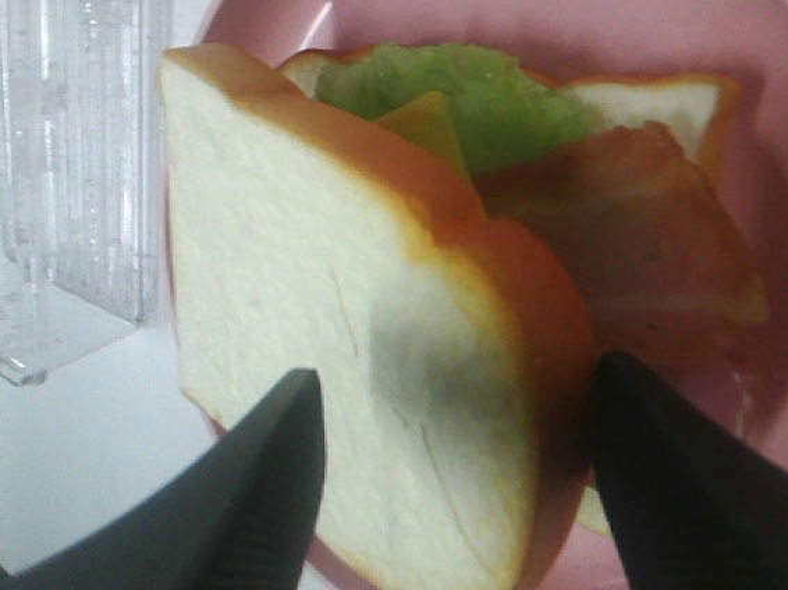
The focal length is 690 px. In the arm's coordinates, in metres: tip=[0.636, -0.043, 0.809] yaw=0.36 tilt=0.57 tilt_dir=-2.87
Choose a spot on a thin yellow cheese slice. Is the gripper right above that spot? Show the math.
Thin yellow cheese slice: at (425, 132)
Going straight down, the gripper lands at: (446, 411)
Offset right in the image ≈ -0.028 m
Offset up in the image ≈ 0.040 m
Image right, in the arm's axes = (cos(yaw), sin(yaw)) = (cos(0.36), sin(0.36)) = (0.936, 0.352)
Image up, in the arm's axes = (-sin(yaw), cos(yaw)) = (-0.352, 0.936)
Move = offset right * image right + offset up * image up = -0.028 * (0.936, 0.352) + 0.040 * (-0.352, 0.936) = (-0.040, 0.028) m
Target = tip + move = (0.636, -0.043) + (-0.040, 0.028) = (0.596, -0.015) m
Distance to move = sqrt((-0.040)^2 + 0.028^2) = 0.049 m
Lined up (within 0.02 m)? 0.049 >= 0.02, so no
